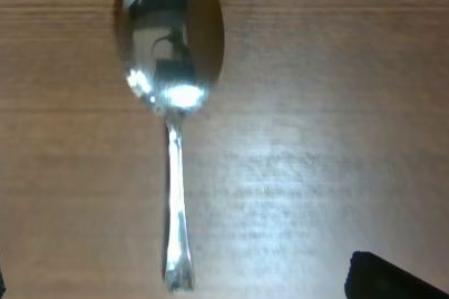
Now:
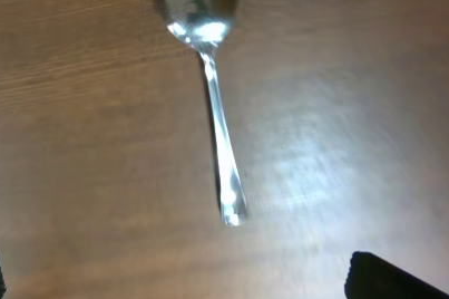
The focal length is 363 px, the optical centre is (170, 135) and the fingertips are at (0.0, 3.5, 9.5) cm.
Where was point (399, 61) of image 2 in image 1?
[391, 161]
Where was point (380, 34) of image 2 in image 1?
[373, 129]
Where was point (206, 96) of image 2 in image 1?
[165, 161]
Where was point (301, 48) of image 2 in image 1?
[284, 129]
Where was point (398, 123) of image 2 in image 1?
[371, 221]
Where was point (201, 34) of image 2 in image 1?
[170, 96]
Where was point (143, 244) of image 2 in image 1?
out of view
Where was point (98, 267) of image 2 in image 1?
out of view
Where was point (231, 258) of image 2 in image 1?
out of view
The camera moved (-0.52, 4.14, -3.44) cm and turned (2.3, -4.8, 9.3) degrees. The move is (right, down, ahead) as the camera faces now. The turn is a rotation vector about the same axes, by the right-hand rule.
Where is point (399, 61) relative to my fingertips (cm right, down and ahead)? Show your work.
Same point in image 1: (391, 161)
Lens distortion: small
Without the rotation = (391, 161) rotated by (-2.3, 4.8, -9.3) degrees = (438, 137)
Parallax in y = 137 - 61 = 76 px
Pixels from centre = 137 - 135 = 2 px
Depth = (focal length · move down - pixels from centre · move ahead) / parallax = (363 · 4.14 - 2 · (-3.44)) / 76 = (1502.82 - (-6.88)) / 76 = 1509.7 / 76 = 19.9 cm
Right of the camera ≈ 12.7 cm
Down from the camera ≈ -4.1 cm
From the fingertips = (right, down, depth) - fingertips = (12.7, -4.1, 19.9) - (0.0, 3.5, 9.5) = (12.7, -7.6, 10.4) cm
Between the fingers? no
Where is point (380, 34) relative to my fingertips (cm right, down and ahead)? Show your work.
Same point in image 1: (373, 129)
Lens distortion: small
Without the rotation = (373, 129) rotated by (-2.3, 4.8, -9.3) degrees = (412, 107)
Parallax in y = 107 - 34 = 73 px
Pixels from centre = 107 - 135 = -28 px
Depth = (focal length · move down - pixels from centre · move ahead) / parallax = (363 · 4.14 - (-28) · (-3.44)) / 73 = (1502.82 - 96.32) / 73 = 1406.5 / 73 = 19.3 cm
Right of the camera = (x - centre x) · depth / focal length = (380 - 170) · 19.3 / 363 = 11.2 cm
Down from the camera = (y - centre y) · depth / focal length = (34 - 135) · 19.3 / 363 = -5.4 cm
From the fingertips = (right, down, depth) - fingertips = (11.2, -5.4, 19.3) - (0.0, 3.5, 9.5) = (11.2, -8.9, 9.8) cm
Between the fingers? no
